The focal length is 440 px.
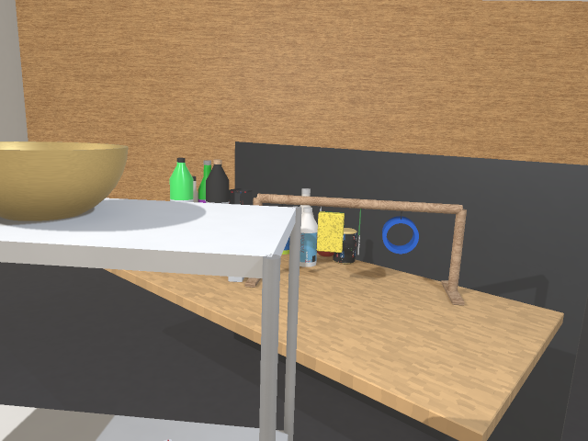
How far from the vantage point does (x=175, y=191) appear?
5.399 ft

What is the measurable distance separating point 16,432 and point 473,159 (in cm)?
148.1

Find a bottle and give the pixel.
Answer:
(308,239)

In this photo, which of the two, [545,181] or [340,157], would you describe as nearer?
[545,181]

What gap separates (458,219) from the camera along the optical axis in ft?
3.803

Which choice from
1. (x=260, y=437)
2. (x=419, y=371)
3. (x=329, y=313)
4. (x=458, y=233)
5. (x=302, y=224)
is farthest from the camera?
(x=302, y=224)

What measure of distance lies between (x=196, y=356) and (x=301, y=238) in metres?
1.310

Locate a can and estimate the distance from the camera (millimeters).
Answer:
(347, 248), 1434 millimeters

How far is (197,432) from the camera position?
0.533 meters

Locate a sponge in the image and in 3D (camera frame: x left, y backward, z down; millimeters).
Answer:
[330, 231], at (-100, -1200, 32)

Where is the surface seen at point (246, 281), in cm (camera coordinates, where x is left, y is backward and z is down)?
(13.2, -122.3, 17.1)

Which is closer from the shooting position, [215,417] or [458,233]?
[458,233]

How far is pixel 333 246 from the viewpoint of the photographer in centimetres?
120.7

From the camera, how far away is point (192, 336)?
8.470 feet

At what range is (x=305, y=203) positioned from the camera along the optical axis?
1212mm

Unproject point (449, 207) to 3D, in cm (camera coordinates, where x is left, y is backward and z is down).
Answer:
(-41.2, -115.7, -3.5)

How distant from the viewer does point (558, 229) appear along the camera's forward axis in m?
1.400

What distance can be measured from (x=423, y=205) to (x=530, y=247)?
0.550 m

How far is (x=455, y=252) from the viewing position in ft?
3.864

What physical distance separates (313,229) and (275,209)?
3.054 ft
